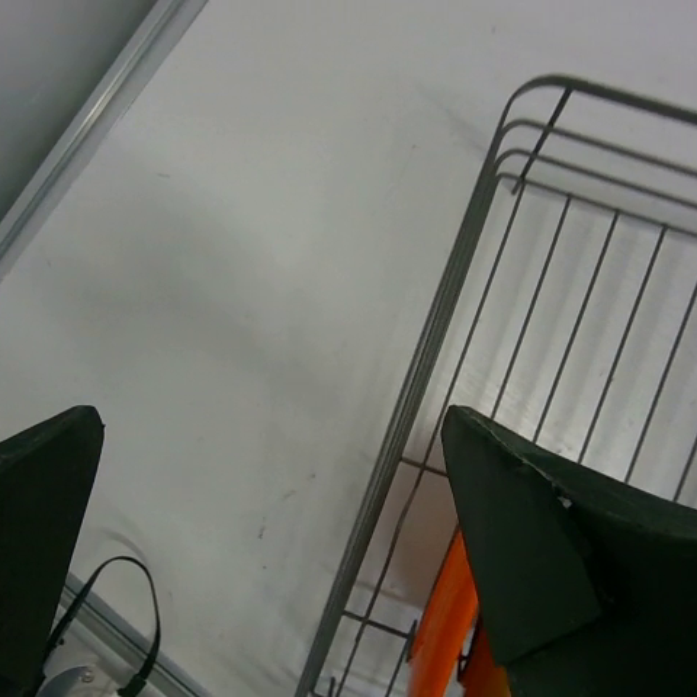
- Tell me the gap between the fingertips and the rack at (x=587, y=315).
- 30.1 centimeters
